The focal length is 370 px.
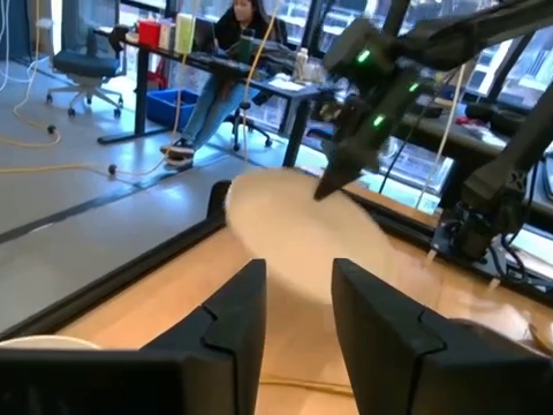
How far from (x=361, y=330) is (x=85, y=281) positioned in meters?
1.697

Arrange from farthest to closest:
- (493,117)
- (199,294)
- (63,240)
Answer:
(63,240)
(493,117)
(199,294)

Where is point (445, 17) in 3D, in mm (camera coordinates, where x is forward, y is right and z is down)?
(496, 218, -246)

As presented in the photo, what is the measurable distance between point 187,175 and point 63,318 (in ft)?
7.558

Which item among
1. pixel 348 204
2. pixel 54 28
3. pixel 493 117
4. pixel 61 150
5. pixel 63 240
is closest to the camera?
pixel 348 204

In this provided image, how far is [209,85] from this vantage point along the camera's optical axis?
2.592 m

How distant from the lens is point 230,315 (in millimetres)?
69

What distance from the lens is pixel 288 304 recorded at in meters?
0.485

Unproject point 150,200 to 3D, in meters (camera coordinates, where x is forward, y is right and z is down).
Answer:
(2.214, -0.765, -0.045)

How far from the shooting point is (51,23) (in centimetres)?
321.9

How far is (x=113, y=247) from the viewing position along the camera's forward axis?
5.801 feet

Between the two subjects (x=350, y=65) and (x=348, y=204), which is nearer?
(x=350, y=65)

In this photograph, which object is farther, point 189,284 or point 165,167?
point 165,167

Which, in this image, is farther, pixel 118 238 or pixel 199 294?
pixel 118 238

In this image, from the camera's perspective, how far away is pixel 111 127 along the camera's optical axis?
3.014 metres

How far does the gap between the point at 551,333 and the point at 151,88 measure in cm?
359.8

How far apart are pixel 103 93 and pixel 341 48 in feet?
11.328

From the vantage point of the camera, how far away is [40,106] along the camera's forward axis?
118.84 inches

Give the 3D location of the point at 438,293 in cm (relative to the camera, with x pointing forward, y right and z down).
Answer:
(59.0, 25.0, 13.3)

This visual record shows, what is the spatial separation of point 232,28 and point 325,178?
2398 mm

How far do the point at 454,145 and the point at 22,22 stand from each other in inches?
167.13

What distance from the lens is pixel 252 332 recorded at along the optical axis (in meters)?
0.076

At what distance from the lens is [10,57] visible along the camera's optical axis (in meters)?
3.576
